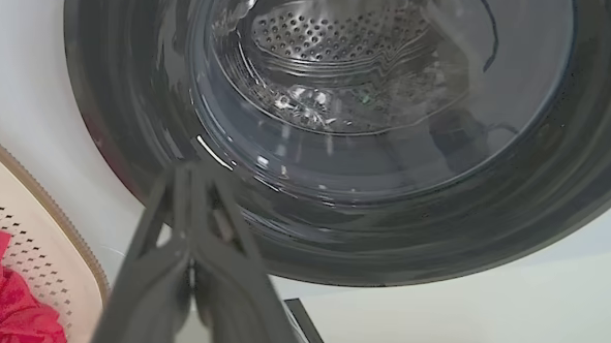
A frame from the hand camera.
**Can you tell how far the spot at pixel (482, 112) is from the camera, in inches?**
About 19.2 in from the camera.

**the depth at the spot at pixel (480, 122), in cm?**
Maybe 49.2 cm.

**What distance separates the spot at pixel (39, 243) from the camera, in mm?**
Around 512 mm.

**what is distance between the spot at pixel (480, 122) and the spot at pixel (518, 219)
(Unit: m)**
About 0.096 m, straight-line.

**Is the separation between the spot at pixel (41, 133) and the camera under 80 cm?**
Yes

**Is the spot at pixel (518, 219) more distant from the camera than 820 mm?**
No

